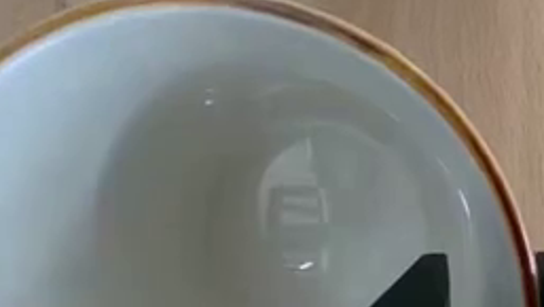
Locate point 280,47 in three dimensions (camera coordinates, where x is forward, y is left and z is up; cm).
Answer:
(11.1, -0.2, 1.7)

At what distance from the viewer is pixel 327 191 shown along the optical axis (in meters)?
0.153

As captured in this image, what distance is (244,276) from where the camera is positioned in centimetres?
16.0

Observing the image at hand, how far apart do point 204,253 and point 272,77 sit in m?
0.050

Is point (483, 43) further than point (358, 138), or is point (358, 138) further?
point (483, 43)

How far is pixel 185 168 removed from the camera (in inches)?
5.74

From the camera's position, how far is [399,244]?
14.7cm

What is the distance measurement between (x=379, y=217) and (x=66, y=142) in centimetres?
6.3

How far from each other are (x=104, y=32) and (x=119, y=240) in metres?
0.048

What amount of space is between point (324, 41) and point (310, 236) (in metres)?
0.066

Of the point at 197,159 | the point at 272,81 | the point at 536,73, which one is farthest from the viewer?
the point at 536,73

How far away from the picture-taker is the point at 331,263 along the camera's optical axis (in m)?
0.156

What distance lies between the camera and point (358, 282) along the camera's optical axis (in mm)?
154

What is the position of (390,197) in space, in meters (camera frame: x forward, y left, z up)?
(0.146, -0.026, -0.010)

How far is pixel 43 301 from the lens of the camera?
0.440ft

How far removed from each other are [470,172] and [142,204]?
2.82 inches

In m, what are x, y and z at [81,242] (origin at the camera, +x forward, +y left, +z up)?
(0.139, 0.034, -0.017)

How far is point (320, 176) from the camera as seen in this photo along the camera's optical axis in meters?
0.152

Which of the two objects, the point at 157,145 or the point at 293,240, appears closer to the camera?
the point at 157,145

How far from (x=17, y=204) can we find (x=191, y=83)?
0.115ft

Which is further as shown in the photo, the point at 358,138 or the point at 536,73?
the point at 536,73

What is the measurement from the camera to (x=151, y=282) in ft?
0.488

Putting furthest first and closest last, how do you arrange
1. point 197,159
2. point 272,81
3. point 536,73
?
point 536,73, point 197,159, point 272,81
